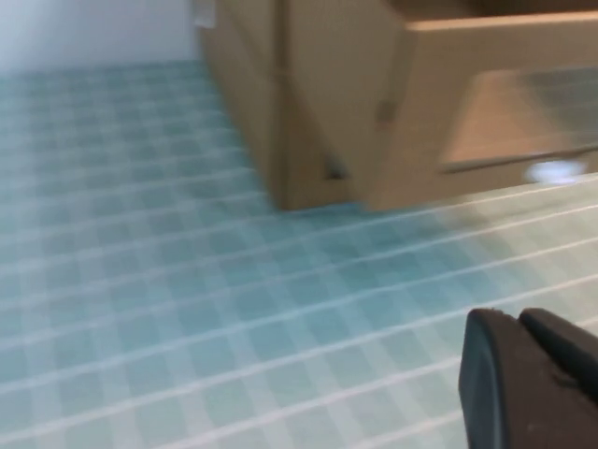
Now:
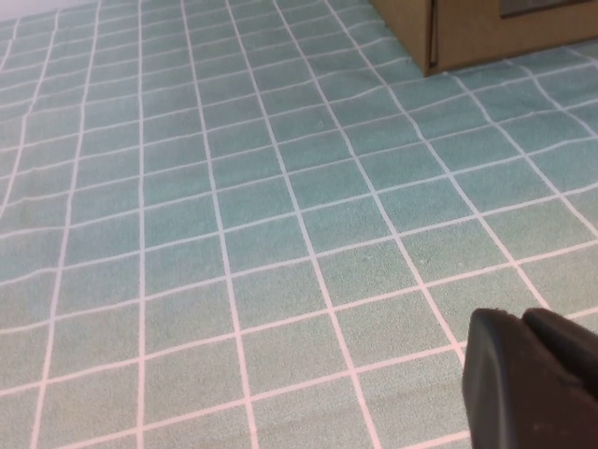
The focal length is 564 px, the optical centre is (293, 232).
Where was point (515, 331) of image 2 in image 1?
on the gripper
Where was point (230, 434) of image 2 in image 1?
out of view
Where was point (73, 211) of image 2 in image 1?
out of view
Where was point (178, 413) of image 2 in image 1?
out of view
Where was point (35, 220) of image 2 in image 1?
out of view
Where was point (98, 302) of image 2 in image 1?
[20, 426]
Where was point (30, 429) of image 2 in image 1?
out of view
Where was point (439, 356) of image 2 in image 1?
out of view
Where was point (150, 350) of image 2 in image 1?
out of view
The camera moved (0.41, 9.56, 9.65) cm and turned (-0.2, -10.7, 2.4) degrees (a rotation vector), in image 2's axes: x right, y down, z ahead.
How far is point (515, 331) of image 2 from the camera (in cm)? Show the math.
In image 1: it moves with the camera, so can't triangulate
Estimated depth ≈ 9.4 cm
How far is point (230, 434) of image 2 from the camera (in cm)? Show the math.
In image 1: out of view, so can't triangulate
Estimated depth ≈ 24.0 cm
